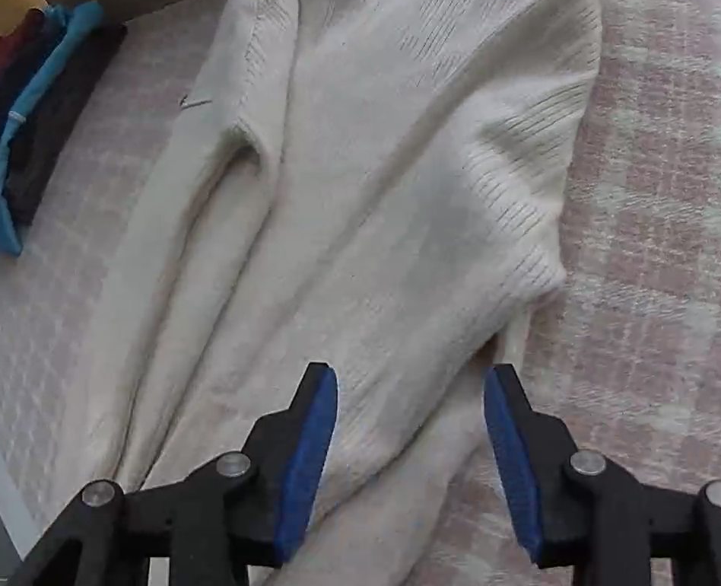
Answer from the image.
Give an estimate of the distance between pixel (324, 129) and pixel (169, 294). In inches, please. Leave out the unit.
4.8
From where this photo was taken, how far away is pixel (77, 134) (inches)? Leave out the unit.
17.7
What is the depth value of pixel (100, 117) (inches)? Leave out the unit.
16.6
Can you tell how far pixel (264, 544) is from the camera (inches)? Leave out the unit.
2.5
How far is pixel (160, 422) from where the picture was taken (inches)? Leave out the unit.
9.3
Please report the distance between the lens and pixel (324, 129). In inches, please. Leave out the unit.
9.2
